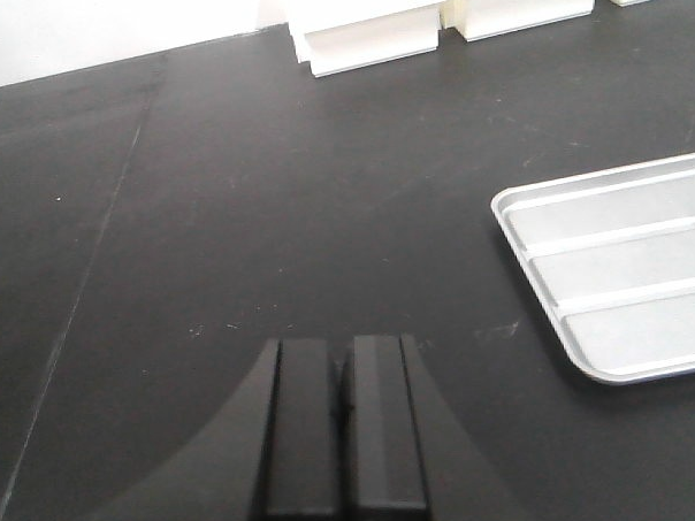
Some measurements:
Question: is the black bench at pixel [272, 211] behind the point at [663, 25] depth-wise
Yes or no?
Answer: no

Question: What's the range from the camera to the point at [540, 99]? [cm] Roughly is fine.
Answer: 45 centimetres or so.

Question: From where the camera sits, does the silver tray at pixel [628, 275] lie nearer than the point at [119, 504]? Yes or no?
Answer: no

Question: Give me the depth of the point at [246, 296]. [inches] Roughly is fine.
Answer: 13 inches.

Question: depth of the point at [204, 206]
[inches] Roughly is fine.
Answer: It's about 16 inches away.

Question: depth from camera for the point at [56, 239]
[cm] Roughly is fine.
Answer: 42 centimetres or so.

